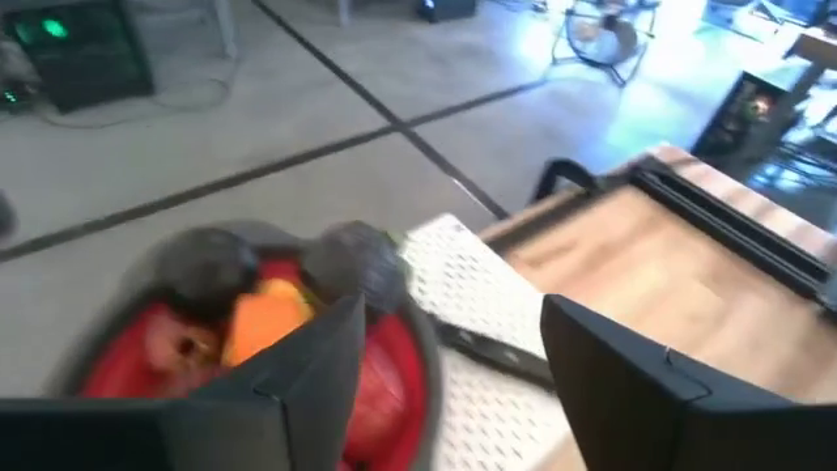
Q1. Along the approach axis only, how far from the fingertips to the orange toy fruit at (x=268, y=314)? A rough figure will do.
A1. approximately 12 cm

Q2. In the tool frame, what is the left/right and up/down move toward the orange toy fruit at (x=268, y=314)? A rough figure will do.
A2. left by 10 cm, then down by 7 cm

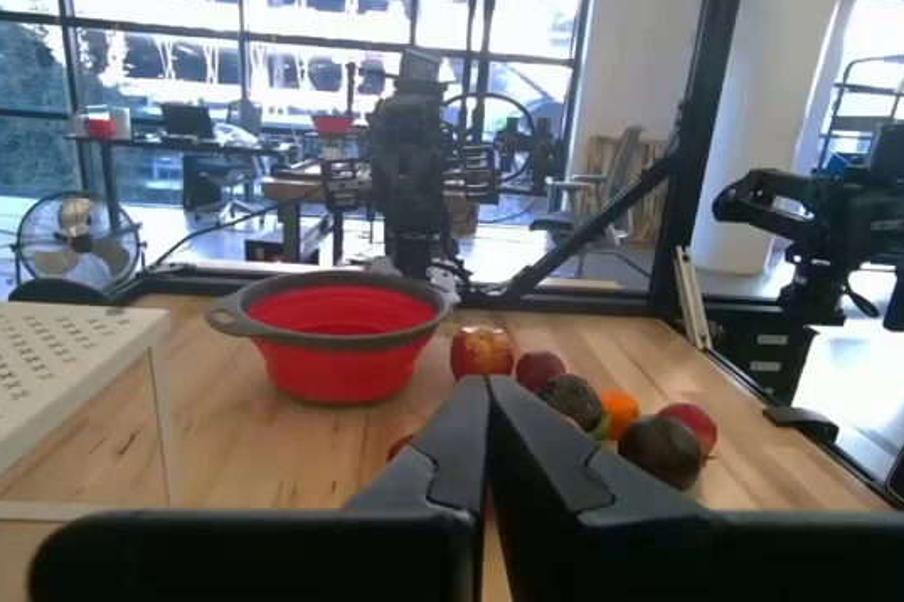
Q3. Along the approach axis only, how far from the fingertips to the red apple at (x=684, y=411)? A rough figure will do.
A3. approximately 29 cm

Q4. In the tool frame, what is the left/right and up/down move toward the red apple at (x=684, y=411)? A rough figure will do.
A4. right by 19 cm, then down by 18 cm

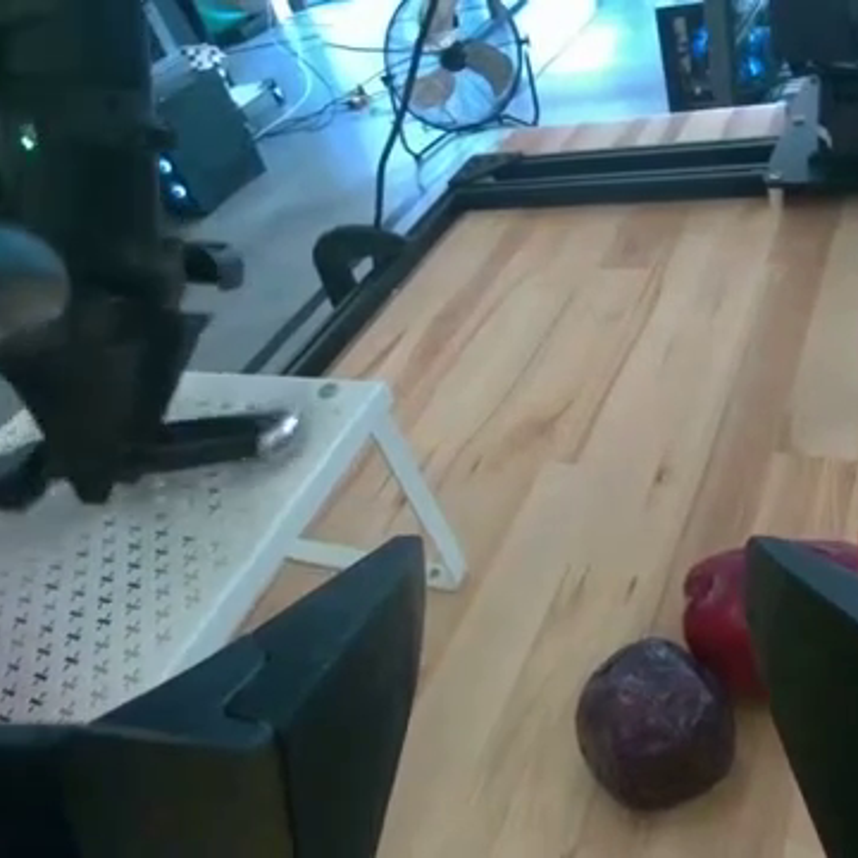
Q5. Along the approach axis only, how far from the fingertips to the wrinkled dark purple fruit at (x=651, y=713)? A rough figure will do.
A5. approximately 14 cm

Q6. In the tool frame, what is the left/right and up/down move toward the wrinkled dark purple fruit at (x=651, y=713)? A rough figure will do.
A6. right by 4 cm, then down by 14 cm

